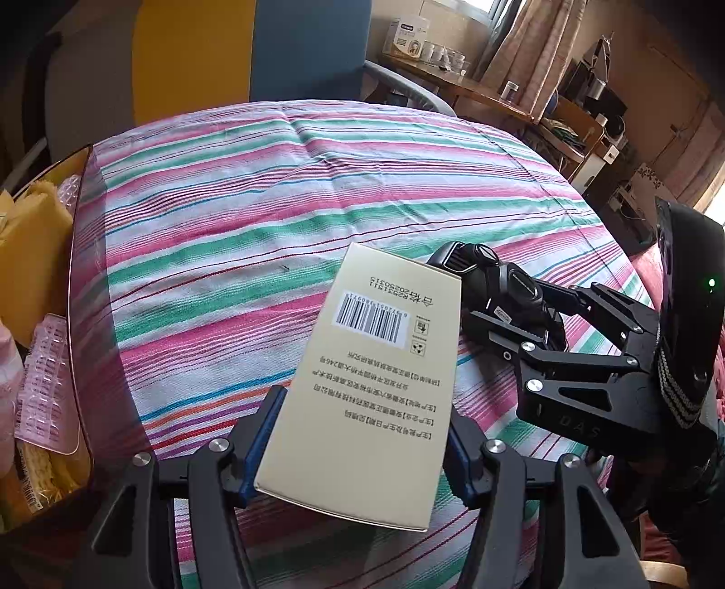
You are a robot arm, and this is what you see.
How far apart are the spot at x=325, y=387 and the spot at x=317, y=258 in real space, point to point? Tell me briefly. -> The distance separating the spot at x=325, y=387 and the spot at x=317, y=258 is roughly 10.4cm.
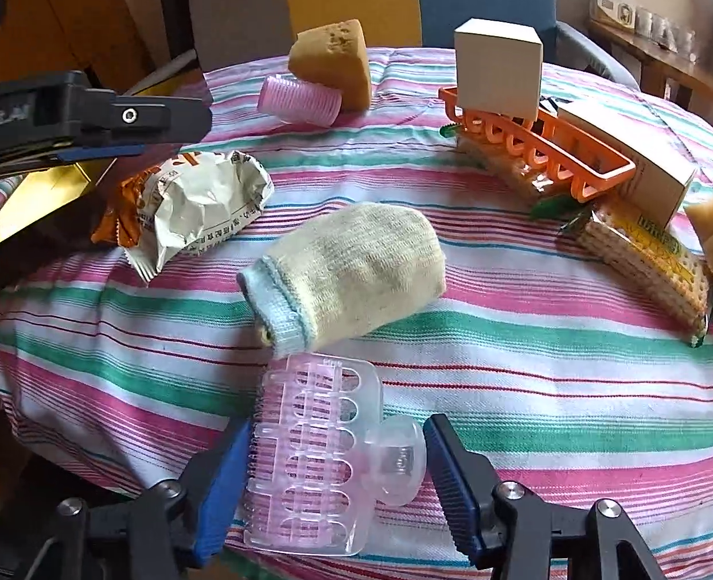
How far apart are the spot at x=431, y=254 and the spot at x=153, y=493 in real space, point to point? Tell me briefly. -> The distance separating the spot at x=431, y=254 and the spot at x=153, y=493 is roughly 11.4cm.
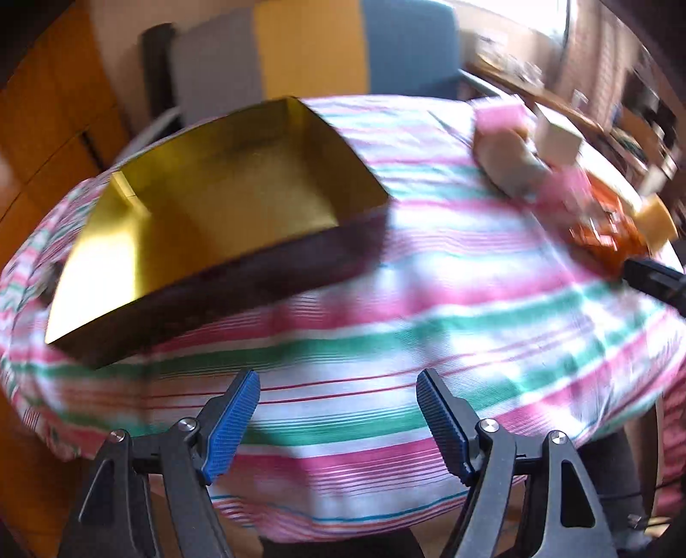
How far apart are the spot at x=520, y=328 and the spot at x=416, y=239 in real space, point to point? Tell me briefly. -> The distance separating the spot at x=520, y=328 and the spot at x=416, y=239 is roughly 9.7cm.
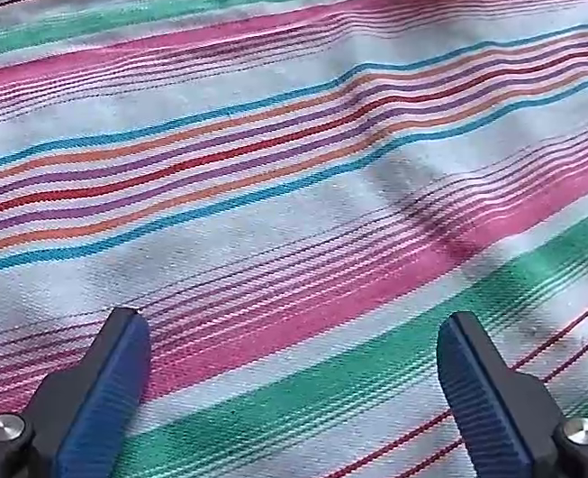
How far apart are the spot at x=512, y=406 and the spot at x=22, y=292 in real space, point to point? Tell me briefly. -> The distance separating the spot at x=512, y=406 and the spot at x=22, y=292 is roughly 10.5cm.
